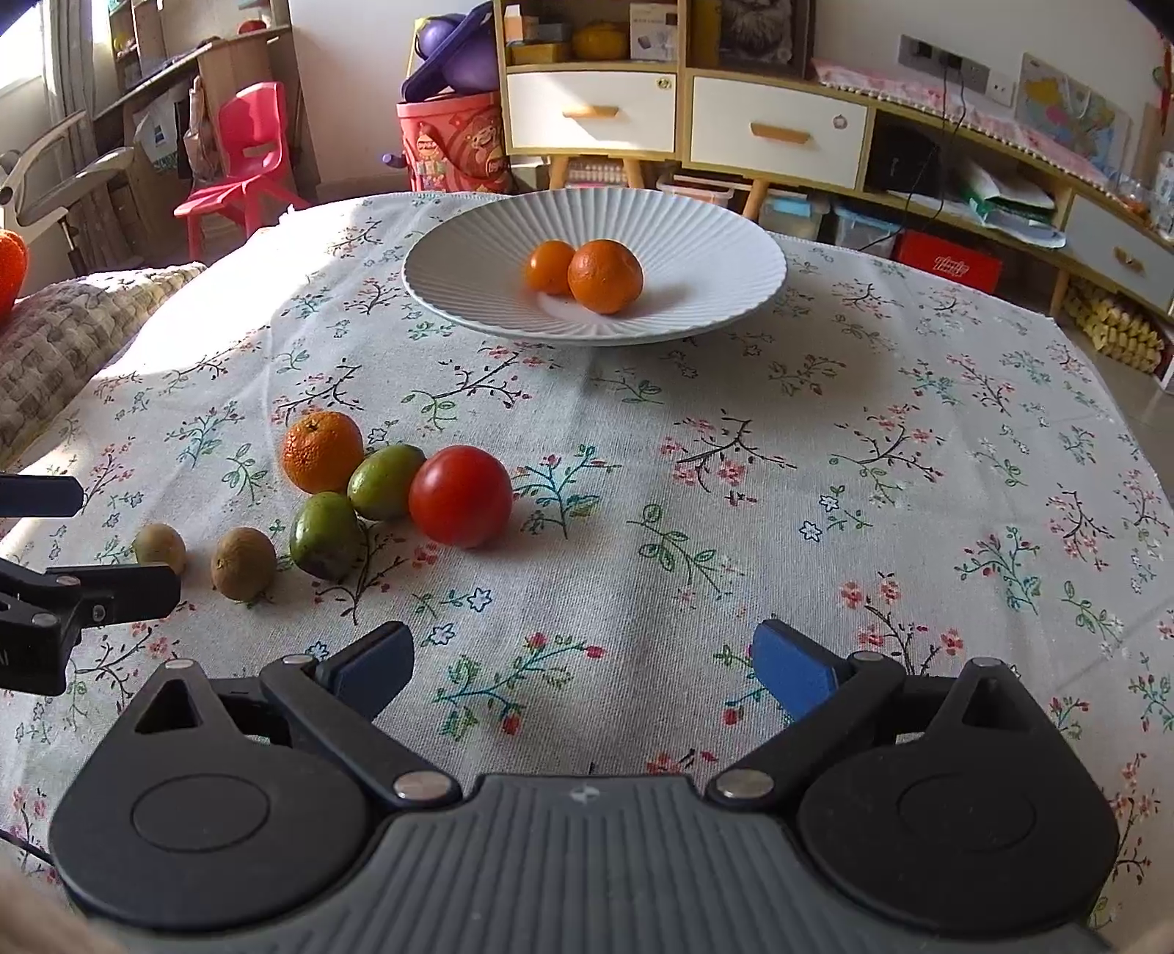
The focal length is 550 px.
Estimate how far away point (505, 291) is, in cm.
29.1
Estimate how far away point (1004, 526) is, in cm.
19.3
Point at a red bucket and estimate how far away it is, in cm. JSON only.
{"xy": [454, 137], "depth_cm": 100.9}
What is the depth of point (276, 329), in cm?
30.3
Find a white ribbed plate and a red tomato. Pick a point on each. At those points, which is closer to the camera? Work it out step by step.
White ribbed plate: pixel (711, 266), depth ≈ 28.8 cm
Red tomato: pixel (462, 492), depth ≈ 17.5 cm
Comparison: 17.5 < 28.8
Closer: red tomato
